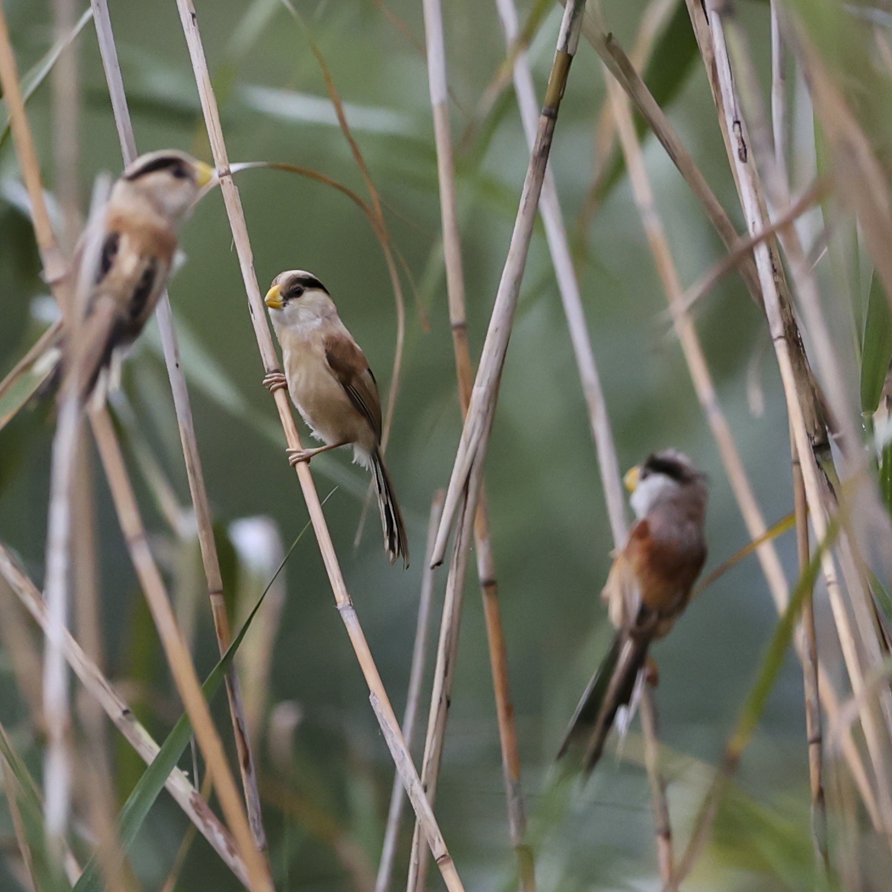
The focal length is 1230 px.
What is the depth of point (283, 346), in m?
0.575
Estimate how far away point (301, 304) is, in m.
0.576
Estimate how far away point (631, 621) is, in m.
0.619
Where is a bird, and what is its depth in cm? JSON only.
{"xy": [645, 588], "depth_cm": 61.6}
